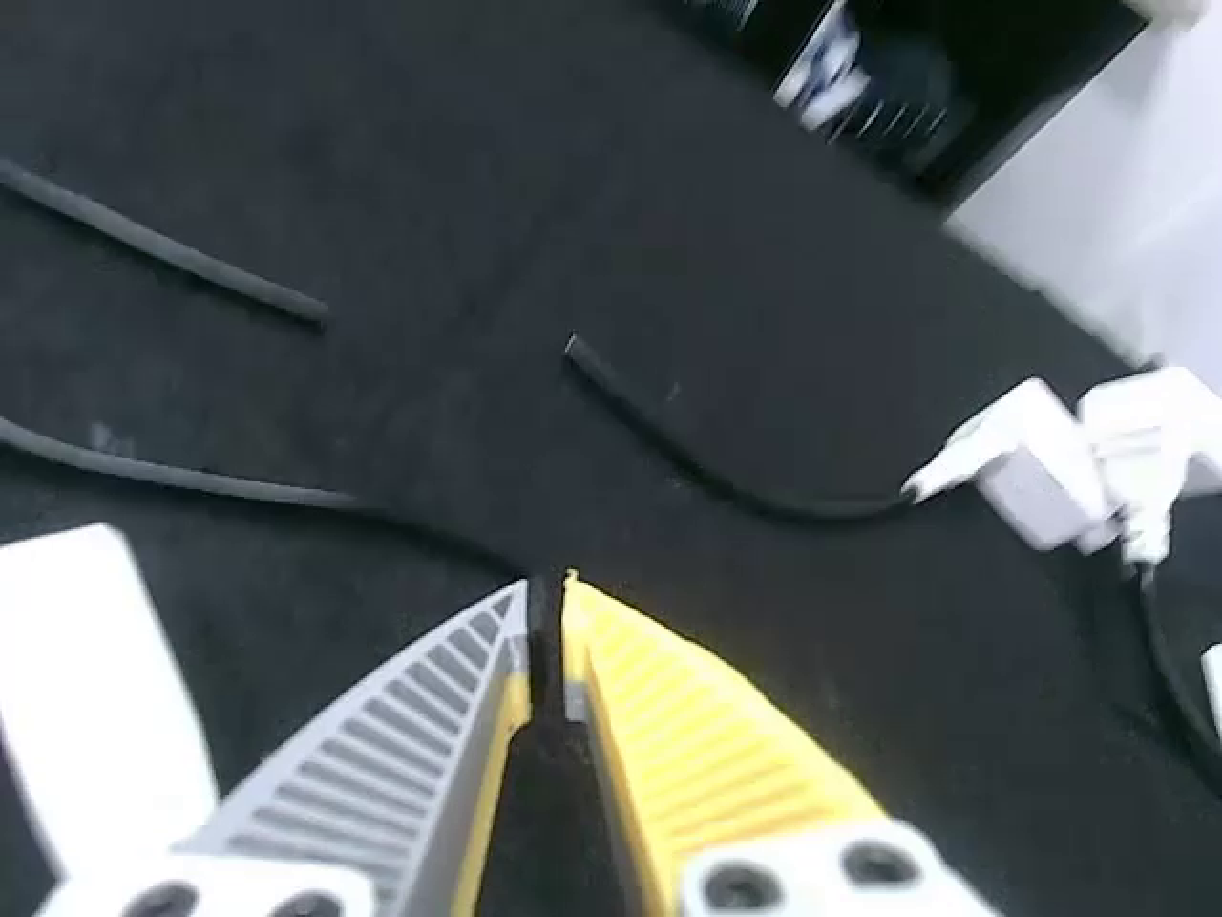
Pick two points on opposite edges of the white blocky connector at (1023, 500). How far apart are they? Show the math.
True size ≈ 4.9 cm
Edges: (968, 422), (1056, 545)
Size in pixels = √((1056 − 968)² + (545 − 422)²) = 151 px
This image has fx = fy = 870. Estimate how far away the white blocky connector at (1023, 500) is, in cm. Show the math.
Distance from the camera = focal length × true size ÷ size in pixels = 870 × 4.9 ÷ 151 = 28.2 cm
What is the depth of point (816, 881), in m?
0.07
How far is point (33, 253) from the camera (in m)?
0.18
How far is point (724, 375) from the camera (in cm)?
26.5
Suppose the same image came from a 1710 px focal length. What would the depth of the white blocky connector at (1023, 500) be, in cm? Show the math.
Distance from the camera = focal length × true size ÷ size in pixels = 1710 × 4.9 ÷ 151 = 55.5 cm
